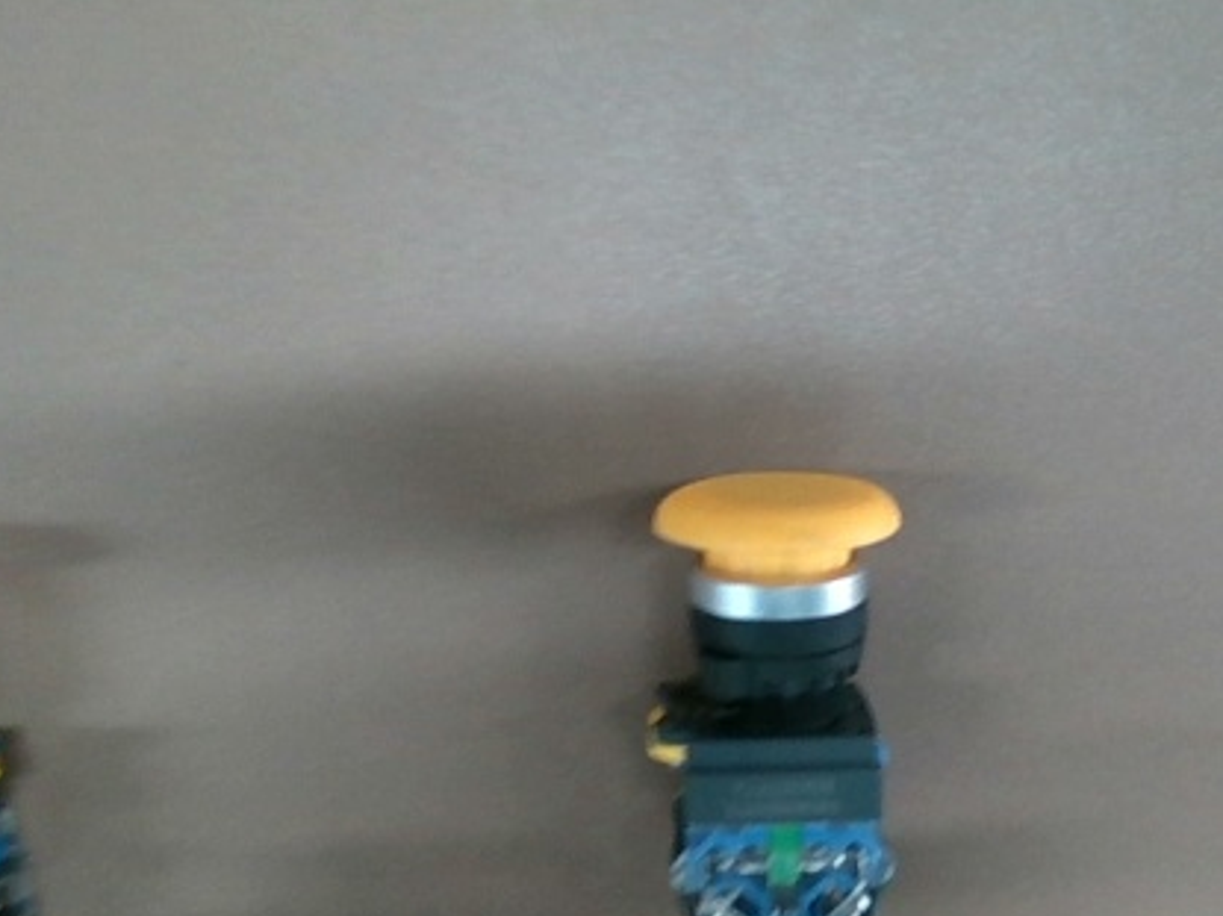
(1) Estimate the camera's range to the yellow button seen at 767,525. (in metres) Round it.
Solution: Estimated at 0.18m.
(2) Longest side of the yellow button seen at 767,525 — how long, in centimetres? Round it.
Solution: I'd say 4cm.
